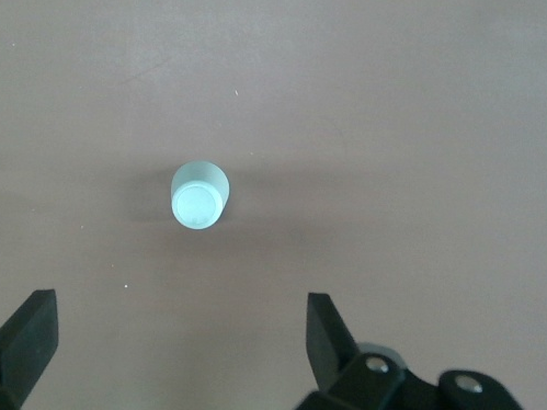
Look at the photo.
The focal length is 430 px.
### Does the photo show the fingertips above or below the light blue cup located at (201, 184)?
below

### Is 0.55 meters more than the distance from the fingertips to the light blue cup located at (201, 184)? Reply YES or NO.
YES

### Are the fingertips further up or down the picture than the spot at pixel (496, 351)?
up

